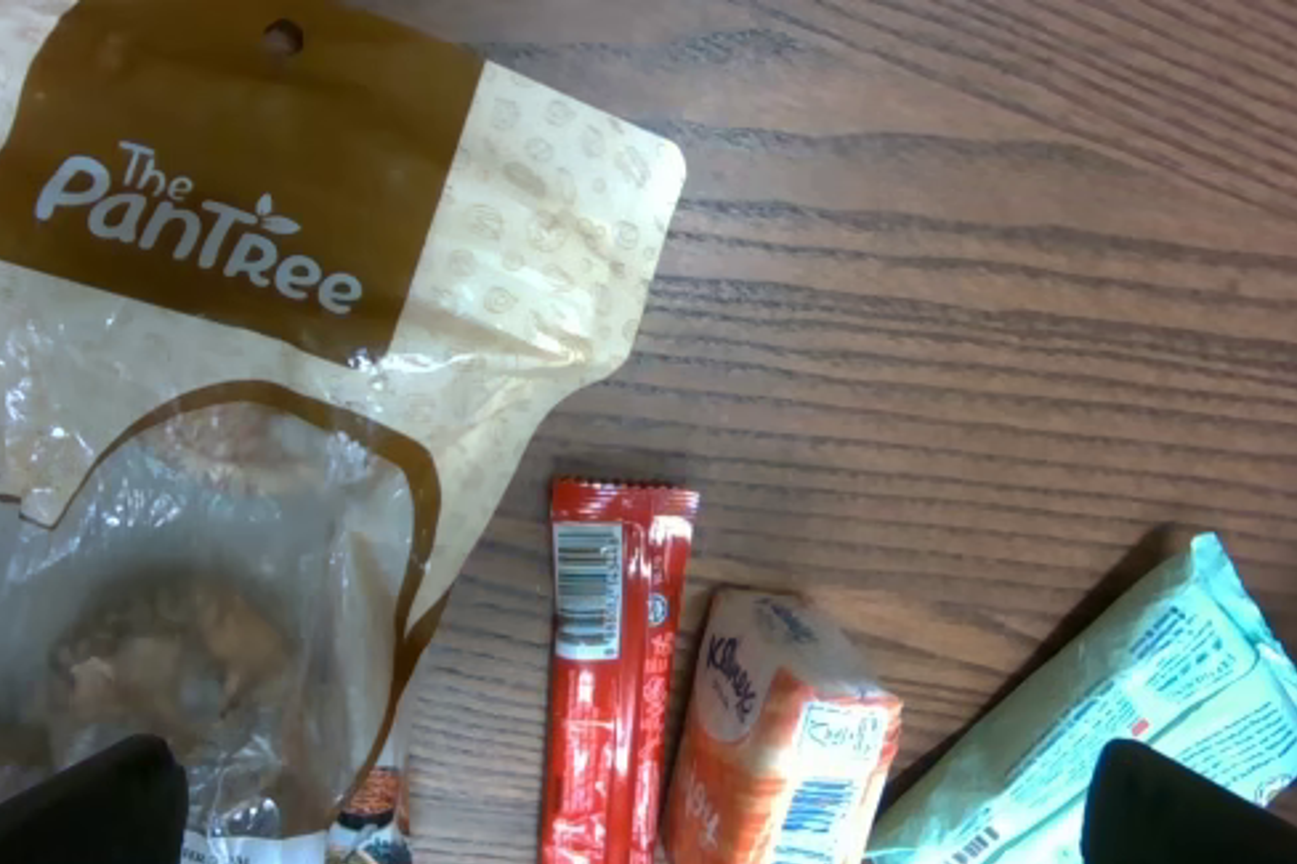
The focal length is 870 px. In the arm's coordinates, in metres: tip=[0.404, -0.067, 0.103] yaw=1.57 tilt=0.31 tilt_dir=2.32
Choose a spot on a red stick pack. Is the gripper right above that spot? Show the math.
Red stick pack: at (617, 522)
Where the gripper would land: (510, 514)
Gap right in the picture ~ 0.024 m
Gap up in the picture ~ 0.000 m
Picture right, in the arm's axes = (cos(yaw), sin(yaw)) = (cos(1.57), sin(1.57)) = (0.001, 1.000)
Picture up, in the arm's axes = (-sin(yaw), cos(yaw)) = (-1.000, 0.001)
Move = gap right * picture right + gap up * picture up = 0.024 * (0.001, 1.000) + 0.000 * (-1.000, 0.001) = (0.000, 0.024) m
Goal = tip + move = (0.404, -0.067) + (0.000, 0.024) = (0.404, -0.043) m
Distance to move = sqrt(0.000**2 + 0.024**2) = 0.024 m
Lined up (within 0.02 m)? 0.024 >= 0.02, so no
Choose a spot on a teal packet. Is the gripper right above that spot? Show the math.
Teal packet: at (1173, 679)
Where the gripper would land: (510, 514)
Gap right in the picture ~ 0.169 m
Gap up in the picture ~ -0.047 m
Picture right, in the arm's axes = (cos(yaw), sin(yaw)) = (cos(1.57), sin(1.57)) = (0.001, 1.000)
Picture up, in the arm's axes = (-sin(yaw), cos(yaw)) = (-1.000, 0.001)
Move = gap right * picture right + gap up * picture up = 0.169 * (0.001, 1.000) + (-0.047) * (-1.000, 0.001) = (0.047, 0.169) m
Goal = tip + move = (0.404, -0.067) + (0.047, 0.169) = (0.451, 0.102) m
Distance to move = sqrt(0.047**2 + 0.169**2) = 0.175 m
Lined up (within 0.02 m)? 0.175 >= 0.02, so no
